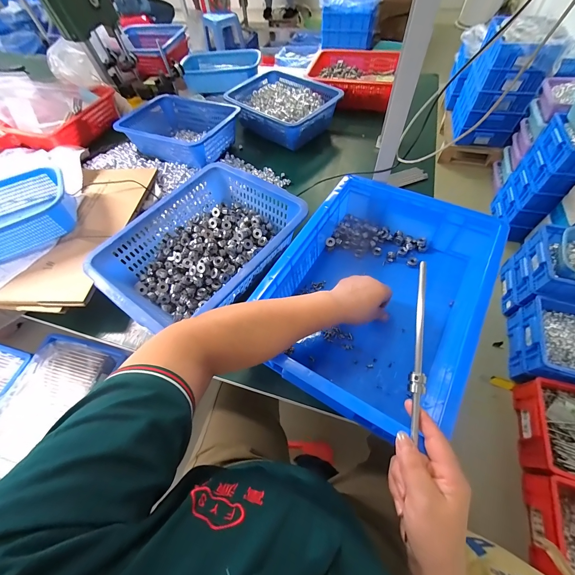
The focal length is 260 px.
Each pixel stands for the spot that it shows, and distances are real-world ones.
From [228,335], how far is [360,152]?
716mm

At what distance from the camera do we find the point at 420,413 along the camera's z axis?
0.970 ft

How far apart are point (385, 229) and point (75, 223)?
68.3 cm

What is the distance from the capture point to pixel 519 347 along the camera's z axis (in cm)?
112.2

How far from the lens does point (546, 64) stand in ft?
4.65

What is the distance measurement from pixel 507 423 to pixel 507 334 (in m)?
0.39

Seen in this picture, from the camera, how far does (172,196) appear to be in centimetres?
56.5

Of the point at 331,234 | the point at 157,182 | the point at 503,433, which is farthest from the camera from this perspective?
the point at 503,433

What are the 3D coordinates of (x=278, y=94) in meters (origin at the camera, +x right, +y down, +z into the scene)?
(-0.029, -0.599, 0.822)

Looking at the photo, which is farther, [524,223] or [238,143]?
[524,223]

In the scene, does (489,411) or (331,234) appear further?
(489,411)

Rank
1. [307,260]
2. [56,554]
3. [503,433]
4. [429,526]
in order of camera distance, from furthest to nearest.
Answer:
[503,433] → [307,260] → [429,526] → [56,554]

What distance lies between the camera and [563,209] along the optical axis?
1230mm

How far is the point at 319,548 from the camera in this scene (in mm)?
204

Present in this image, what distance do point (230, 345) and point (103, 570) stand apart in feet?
0.62

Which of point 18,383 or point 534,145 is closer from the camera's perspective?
point 18,383

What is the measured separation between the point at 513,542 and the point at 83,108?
194.5 cm

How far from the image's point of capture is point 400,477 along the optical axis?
276 mm

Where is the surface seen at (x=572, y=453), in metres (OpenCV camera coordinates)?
(0.936, 0.544, 0.869)

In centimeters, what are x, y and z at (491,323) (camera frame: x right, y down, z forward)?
(97.5, 17.4, 126.6)

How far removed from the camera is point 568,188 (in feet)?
4.01

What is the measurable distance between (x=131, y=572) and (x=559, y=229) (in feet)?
5.48

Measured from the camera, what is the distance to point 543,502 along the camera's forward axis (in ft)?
2.75
